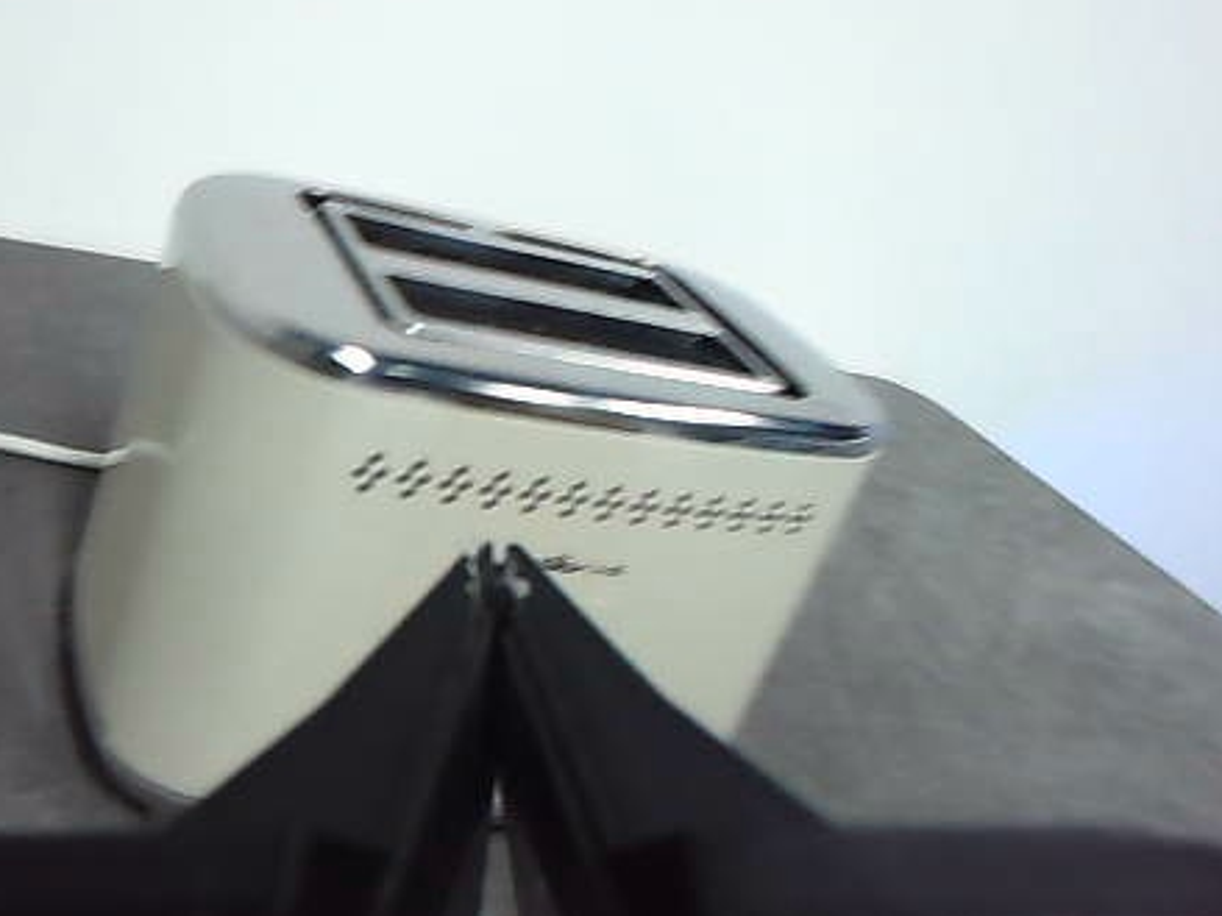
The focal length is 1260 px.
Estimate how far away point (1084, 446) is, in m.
1.336
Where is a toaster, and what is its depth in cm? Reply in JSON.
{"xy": [377, 388], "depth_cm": 34.4}
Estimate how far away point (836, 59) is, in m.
0.969
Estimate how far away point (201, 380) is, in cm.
36.1
